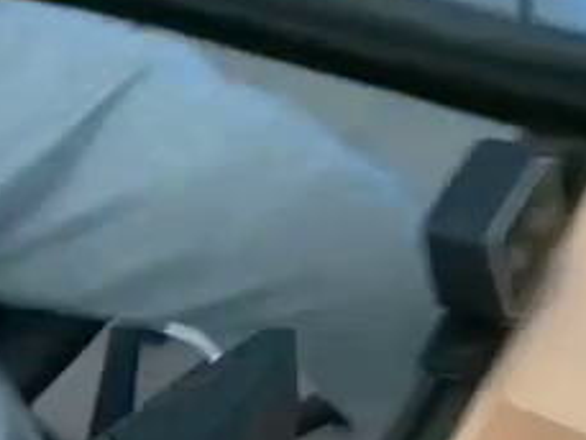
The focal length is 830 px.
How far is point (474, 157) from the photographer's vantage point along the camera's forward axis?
26.4 cm

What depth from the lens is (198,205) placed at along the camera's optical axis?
1.065ft

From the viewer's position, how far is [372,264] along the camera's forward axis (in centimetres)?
30.7

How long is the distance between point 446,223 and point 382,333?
56 mm

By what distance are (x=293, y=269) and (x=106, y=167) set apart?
3.35 inches

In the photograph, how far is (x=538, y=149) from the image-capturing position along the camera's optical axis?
261 millimetres

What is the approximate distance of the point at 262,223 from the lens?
1.049ft

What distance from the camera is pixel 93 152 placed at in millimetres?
339

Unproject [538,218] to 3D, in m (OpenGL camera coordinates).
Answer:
(0.081, 0.001, -0.265)

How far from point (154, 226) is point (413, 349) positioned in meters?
0.11

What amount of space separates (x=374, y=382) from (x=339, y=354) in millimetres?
18

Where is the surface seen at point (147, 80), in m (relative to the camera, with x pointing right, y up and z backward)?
(-0.058, 0.057, -0.349)

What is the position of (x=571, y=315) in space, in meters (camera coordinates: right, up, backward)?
(0.097, -0.033, -0.278)

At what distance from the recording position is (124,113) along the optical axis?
342 mm

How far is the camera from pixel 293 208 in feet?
1.05

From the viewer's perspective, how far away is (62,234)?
0.34 metres
